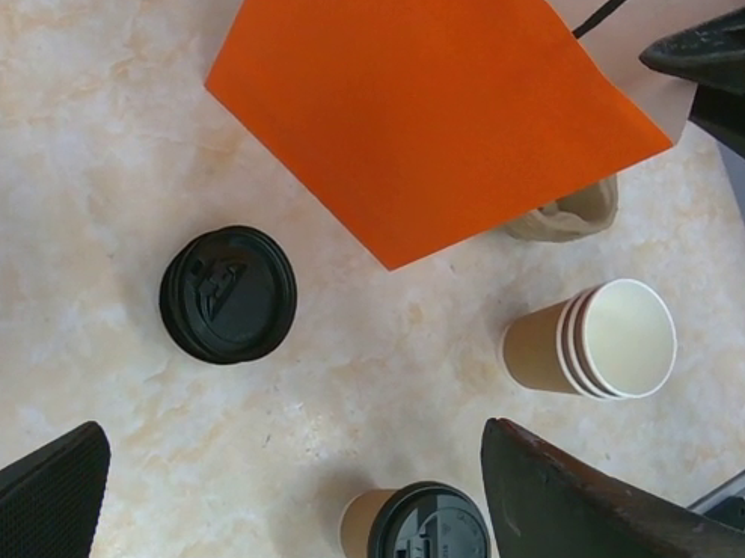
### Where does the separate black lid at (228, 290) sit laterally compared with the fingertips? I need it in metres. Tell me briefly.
Maybe 0.046 m to the left.

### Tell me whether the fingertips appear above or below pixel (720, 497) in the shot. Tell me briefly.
The fingertips appear above pixel (720, 497) in the shot.

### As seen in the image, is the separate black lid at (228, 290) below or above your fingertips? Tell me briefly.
In the image, the separate black lid at (228, 290) is above the fingertips.

